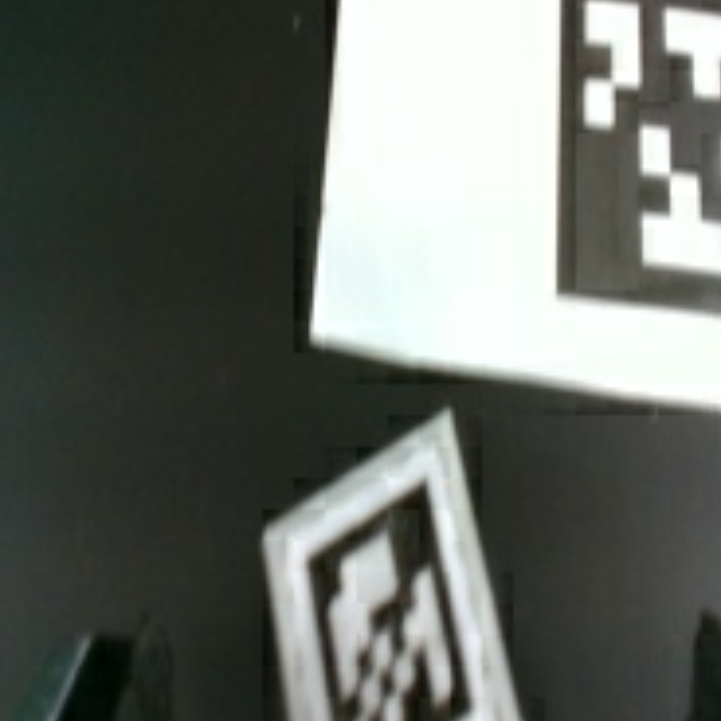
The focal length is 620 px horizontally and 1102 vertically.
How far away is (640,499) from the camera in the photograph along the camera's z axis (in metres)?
0.120

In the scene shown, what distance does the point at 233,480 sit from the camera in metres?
0.128

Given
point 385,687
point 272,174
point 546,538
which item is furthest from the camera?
point 272,174

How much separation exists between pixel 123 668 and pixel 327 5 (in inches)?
4.01

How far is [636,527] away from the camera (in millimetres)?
119

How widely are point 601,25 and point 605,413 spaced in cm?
5.3

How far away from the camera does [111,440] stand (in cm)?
13.2

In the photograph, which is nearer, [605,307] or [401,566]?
[401,566]

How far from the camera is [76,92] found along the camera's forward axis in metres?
0.149

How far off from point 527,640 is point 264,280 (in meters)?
0.069

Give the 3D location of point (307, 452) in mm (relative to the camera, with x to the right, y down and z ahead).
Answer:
(-11, 11, 128)

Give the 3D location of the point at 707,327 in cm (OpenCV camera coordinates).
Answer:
(7.2, -0.4, 12.5)

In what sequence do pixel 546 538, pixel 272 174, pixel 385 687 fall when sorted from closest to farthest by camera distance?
1. pixel 385 687
2. pixel 546 538
3. pixel 272 174

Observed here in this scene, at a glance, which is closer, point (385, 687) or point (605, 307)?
point (385, 687)

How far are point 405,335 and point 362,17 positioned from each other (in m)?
0.047

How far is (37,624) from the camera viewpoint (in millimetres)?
126

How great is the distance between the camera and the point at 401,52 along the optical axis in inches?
5.67

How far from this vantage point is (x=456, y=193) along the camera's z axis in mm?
136

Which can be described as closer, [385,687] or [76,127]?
[385,687]

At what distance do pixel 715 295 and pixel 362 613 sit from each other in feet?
0.284

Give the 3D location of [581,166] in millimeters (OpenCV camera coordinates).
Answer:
(49, -24, 135)

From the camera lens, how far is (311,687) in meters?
0.090

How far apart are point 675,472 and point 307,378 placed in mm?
75
